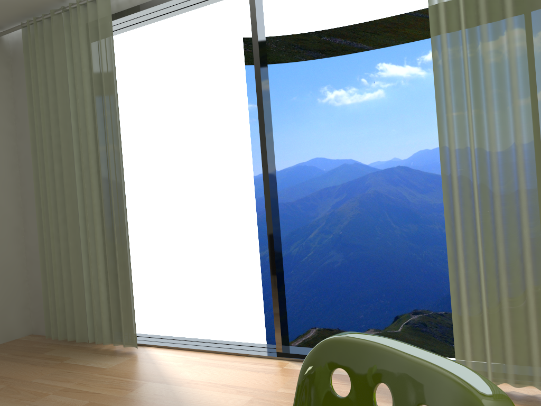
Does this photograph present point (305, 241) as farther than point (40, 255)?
Yes

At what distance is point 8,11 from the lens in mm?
3661

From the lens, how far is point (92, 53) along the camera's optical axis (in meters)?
3.43

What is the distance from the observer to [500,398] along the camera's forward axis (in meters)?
0.52

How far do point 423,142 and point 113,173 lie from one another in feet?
21.2

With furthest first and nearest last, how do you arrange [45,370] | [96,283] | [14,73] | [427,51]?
[427,51]
[14,73]
[96,283]
[45,370]

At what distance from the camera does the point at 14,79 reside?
4079mm

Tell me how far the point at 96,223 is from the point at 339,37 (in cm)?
692

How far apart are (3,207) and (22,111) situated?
0.84 m

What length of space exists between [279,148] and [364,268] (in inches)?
111

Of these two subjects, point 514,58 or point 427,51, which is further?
point 427,51

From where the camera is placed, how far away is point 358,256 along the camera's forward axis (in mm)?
8949

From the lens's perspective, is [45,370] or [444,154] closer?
[444,154]

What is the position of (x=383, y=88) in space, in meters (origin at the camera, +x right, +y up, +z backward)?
(2.11, 2.12, -8.70)

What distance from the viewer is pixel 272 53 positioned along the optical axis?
361 inches

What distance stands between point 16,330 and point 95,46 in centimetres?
245

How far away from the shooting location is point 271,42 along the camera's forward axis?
917cm

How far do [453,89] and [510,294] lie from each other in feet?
3.33

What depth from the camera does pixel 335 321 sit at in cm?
910

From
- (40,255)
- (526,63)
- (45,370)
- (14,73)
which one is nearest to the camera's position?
(526,63)

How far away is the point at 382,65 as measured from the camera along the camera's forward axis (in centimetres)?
870

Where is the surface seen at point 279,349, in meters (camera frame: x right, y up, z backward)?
(0.06, -0.94, -2.99)

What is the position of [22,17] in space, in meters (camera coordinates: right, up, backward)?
(-2.00, 1.50, -3.78)
